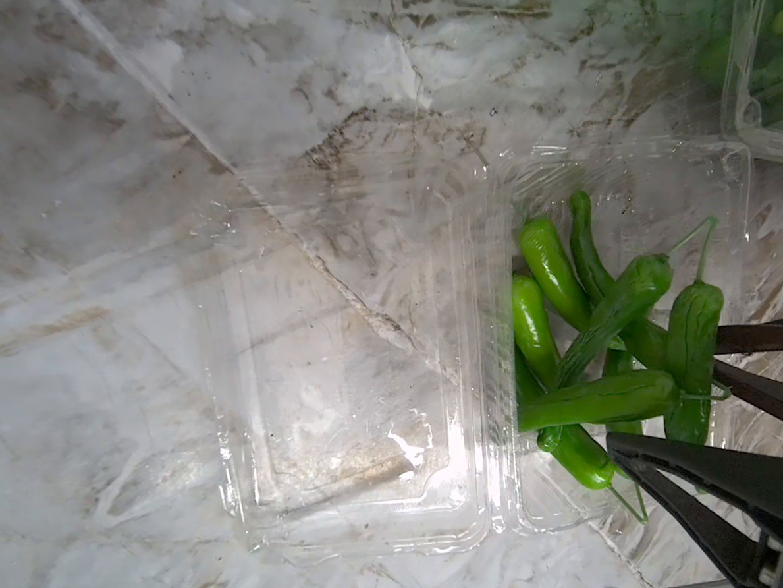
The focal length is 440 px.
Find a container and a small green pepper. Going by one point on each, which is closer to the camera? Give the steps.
Container: at (657, 184), depth ≈ 26.6 cm
Small green pepper: at (631, 395), depth ≈ 20.3 cm
Depths: 20.3 < 26.6
Closer: small green pepper
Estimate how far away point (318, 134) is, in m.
0.211
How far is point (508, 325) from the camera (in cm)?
25.6
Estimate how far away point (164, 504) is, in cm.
22.3
